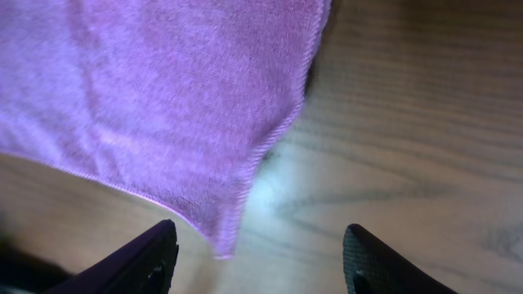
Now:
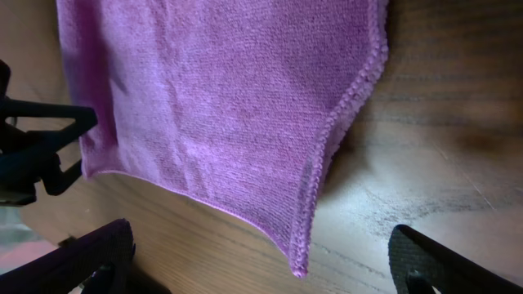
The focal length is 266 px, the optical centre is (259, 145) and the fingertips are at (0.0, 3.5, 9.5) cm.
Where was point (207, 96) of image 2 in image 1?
[134, 93]
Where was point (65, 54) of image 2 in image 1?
out of view
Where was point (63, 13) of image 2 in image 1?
out of view
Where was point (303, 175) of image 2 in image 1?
[228, 177]
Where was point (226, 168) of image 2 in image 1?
[148, 160]
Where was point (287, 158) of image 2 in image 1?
[211, 160]
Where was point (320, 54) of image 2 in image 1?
[252, 86]
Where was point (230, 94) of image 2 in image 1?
[162, 97]
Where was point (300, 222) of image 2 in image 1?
[231, 221]
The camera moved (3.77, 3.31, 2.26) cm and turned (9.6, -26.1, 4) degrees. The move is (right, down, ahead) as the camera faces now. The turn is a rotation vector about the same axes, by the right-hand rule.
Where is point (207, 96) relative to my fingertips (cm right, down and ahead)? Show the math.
Same point in image 1: (134, 93)
Lens distortion: small
Corrected for the turn = (134, 93) rotated by (-9.6, 26.1, -4) degrees = (263, 145)
Disparity in x = 263 - 207 = 56 px
Pixels from centre = 263 - 259 = 4 px
Depth = (focal length × move right - pixels from centre × move ahead) / disparity = (266 × 3.77 - 4 × 2.26) / 56 = (1002.82 - 9.04) / 56 = 993.78 / 56 = 17.7 cm
Right of the camera = (x - centre x) × depth / focal length = (207 - 259) × 17.7 / 266 = -3.5 cm
Down from the camera = (y - centre y) × depth / focal length = (96 - 145) × 17.7 / 266 = -3.3 cm
From the fingertips = (right, down, depth) - fingertips = (-3.5, -3.3, 17.7) - (0.0, 3.5, 9.5) = (-3.5, -6.8, 8.2) cm
Would closing now pinch that exact spot? no
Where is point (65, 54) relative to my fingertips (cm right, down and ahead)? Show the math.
Same point in image 1: out of view, so can't triangulate
Depth ≈ 24.7 cm
Right of the camera ≈ -18.2 cm
Down from the camera ≈ -8.6 cm
From the fingertips = (right, down, depth) - fingertips = (-18.2, -8.6, 24.7) - (0.0, 3.5, 9.5) = (-18.2, -12.1, 15.2) cm
Would closing now pinch that exact spot? no
